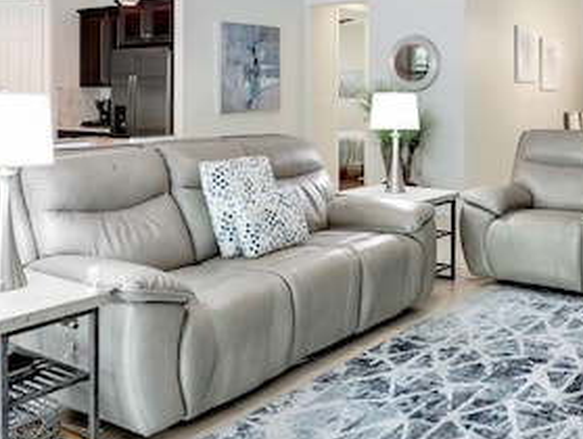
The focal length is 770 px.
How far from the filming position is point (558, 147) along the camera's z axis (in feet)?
17.2

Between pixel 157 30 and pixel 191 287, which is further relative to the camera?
pixel 157 30

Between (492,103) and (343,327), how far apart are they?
4344mm

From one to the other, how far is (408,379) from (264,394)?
623mm

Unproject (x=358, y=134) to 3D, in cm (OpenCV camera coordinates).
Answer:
(88, -112, 998)

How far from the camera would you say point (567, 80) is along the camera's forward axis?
30.9 ft

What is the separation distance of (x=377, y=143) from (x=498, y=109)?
130 centimetres

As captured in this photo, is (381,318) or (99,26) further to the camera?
(99,26)

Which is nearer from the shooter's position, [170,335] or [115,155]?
[170,335]

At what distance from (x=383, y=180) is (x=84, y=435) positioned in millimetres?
4687

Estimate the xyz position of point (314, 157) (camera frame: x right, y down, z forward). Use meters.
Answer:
(0.14, -0.38, 4.70)

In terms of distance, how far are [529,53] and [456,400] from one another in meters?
5.92

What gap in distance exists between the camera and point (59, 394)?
313cm

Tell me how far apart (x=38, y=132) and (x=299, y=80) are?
5.26m

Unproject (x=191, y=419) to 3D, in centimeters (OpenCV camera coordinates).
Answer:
(-37, 72, 298)

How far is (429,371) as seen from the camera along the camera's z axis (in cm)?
351

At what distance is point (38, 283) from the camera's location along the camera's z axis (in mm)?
2796

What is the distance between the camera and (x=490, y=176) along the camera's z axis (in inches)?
295

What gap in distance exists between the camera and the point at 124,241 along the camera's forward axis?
3402 millimetres

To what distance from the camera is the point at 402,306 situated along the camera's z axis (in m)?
4.21

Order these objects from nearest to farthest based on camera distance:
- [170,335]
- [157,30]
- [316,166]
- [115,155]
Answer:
[170,335]
[115,155]
[316,166]
[157,30]

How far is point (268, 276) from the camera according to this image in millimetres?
3331

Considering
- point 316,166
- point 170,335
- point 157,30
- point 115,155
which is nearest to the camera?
point 170,335
